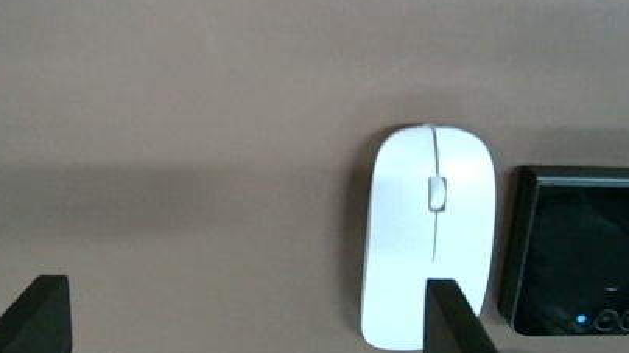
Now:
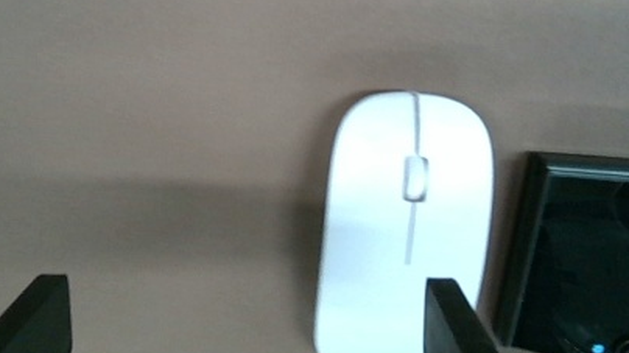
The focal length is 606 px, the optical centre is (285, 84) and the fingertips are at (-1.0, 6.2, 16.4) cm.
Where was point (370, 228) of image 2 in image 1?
[403, 233]
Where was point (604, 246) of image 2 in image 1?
[585, 236]
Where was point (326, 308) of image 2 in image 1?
[369, 300]
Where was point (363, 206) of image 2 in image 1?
[397, 216]
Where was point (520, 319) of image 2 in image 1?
[520, 299]
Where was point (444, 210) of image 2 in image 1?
[459, 218]
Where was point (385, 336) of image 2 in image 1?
[417, 319]
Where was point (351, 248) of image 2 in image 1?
[388, 249]
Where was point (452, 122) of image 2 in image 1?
[463, 149]
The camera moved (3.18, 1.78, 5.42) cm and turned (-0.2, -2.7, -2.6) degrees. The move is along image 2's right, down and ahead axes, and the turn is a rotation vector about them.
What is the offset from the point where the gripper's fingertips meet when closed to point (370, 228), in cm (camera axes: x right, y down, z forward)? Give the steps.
Match in image 1: (403, 233)
Lens distortion: small
With the camera's turn undone = (403, 233) rotated by (0.2, 2.7, 2.6) degrees = (426, 238)
Parallax in x = 426 - 370 = 56 px
Pixels from centre = 426 - 285 = 141 px
Depth = (focal length * move right - pixels from centre * move ahead) / parallax = (606 * 3.18 - 141 * 5.42) / 56 = (1927.08 - 764.22) / 56 = 1162.86 / 56 = 20.8 cm
Right of the camera = (x - centre x) * depth / focal length = (370 - 285) * 20.8 / 606 = 2.9 cm
Down from the camera = (y - centre y) * depth / focal length = (228 - 84) * 20.8 / 606 = 4.9 cm
Offset = (right, down, depth) - fingertips = (2.9, 4.9, 20.8) - (-1.0, 6.2, 16.4) = (3.9, -1.3, 4.4) cm
Between the fingers? no
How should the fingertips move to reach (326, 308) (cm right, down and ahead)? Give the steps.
Match in image 1: (369, 300)
Lens distortion: small
With the camera's turn undone = (369, 300) rotated by (0.2, 2.7, 2.6) degrees = (388, 303)
Parallax in x = 388 - 326 = 62 px
Pixels from centre = 388 - 285 = 103 px
Depth = (focal length * move right - pixels from centre * move ahead) / parallax = (606 * 3.18 - 103 * 5.42) / 62 = (1927.08 - 558.26) / 62 = 1368.82 / 62 = 22.1 cm
Right of the camera = (x - centre x) * depth / focal length = (326 - 285) * 22.1 / 606 = 1.5 cm
Down from the camera = (y - centre y) * depth / focal length = (308 - 84) * 22.1 / 606 = 8.2 cm
Offset = (right, down, depth) - fingertips = (1.5, 8.2, 22.1) - (-1.0, 6.2, 16.4) = (2.5, 2.0, 5.7) cm
Between the fingers? no
